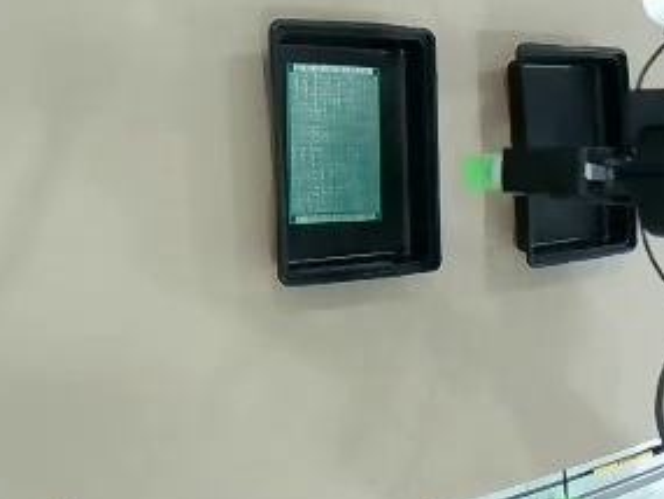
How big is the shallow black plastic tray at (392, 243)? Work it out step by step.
True size ≈ 18.8 cm
Edge pixels: (350, 24), (358, 278)
Apparent size = √((358 - 350)² + (278 - 24)²) = 254 px
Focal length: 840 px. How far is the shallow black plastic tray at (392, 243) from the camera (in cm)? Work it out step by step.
Depth = focal length · true size / apparent size = 840 · 18.8 / 254 = 62.2 cm
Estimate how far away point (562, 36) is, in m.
0.726
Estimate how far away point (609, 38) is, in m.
0.754
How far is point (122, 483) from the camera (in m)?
0.576
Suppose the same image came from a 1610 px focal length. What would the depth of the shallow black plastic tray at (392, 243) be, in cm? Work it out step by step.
Depth = focal length · true size / apparent size = 1610 · 18.8 / 254 = 119.2 cm
